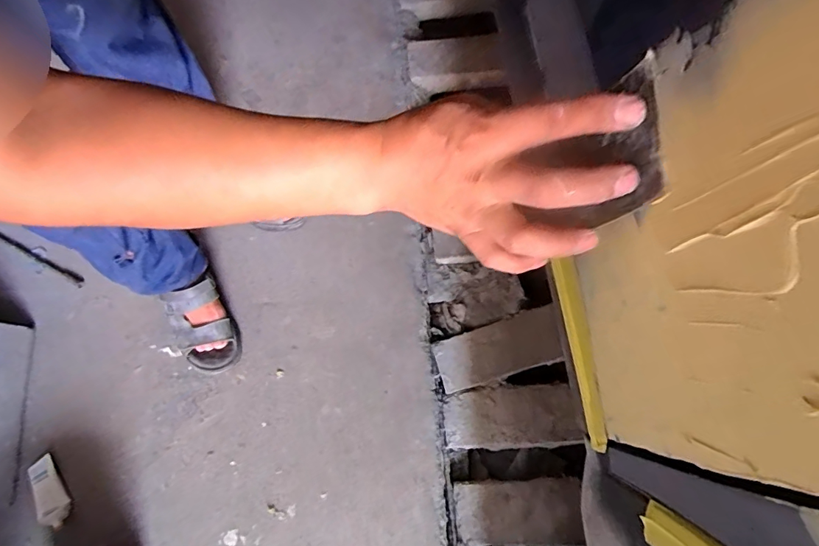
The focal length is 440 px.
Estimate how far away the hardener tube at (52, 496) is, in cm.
73.4
